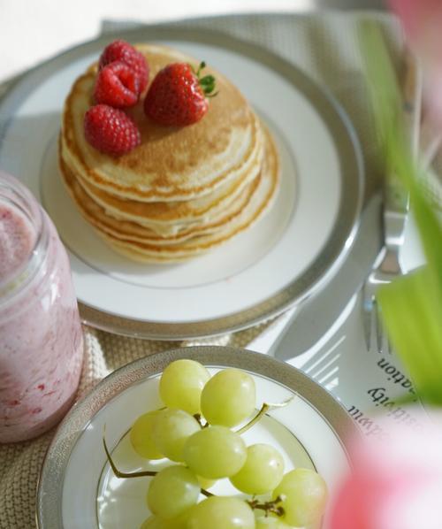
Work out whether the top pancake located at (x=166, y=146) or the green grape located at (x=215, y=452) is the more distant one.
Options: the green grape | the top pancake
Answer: the top pancake
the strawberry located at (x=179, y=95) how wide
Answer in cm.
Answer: 3.1 cm
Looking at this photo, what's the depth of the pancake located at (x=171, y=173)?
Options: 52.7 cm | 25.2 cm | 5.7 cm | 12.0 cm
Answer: 52.7 cm
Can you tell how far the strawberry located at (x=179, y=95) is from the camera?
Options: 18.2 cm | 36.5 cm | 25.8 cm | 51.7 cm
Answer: 51.7 cm
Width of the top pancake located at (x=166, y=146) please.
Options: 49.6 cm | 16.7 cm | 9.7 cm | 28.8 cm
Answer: 9.7 cm
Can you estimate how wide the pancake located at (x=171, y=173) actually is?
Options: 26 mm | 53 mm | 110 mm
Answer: 110 mm
